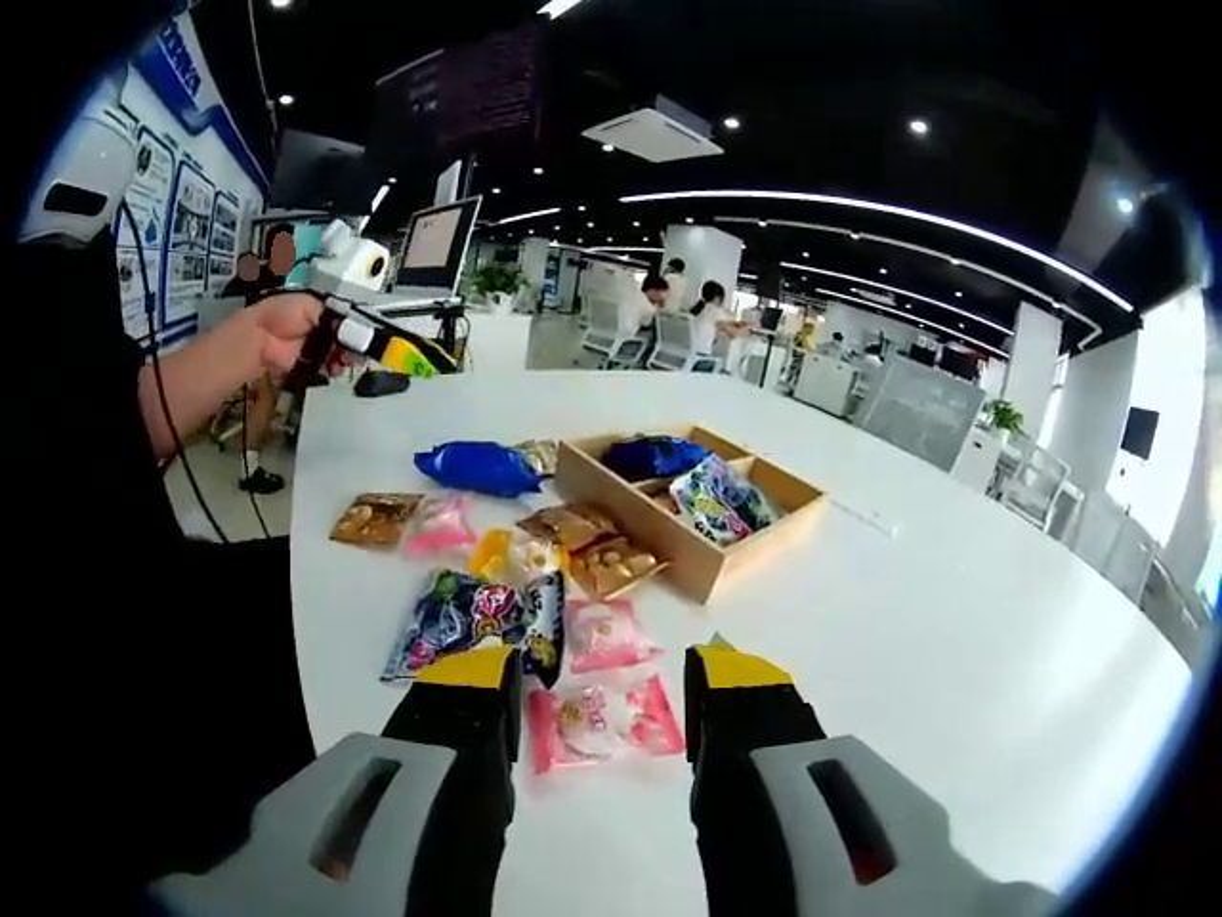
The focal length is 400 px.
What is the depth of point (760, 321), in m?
3.266
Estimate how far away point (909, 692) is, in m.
0.187
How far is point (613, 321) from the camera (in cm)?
349.2
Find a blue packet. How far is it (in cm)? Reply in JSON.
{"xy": [489, 469], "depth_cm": 34.2}
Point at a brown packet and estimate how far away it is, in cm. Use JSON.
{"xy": [371, 524], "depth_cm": 27.1}
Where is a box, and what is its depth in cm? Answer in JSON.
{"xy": [701, 568], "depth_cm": 26.6}
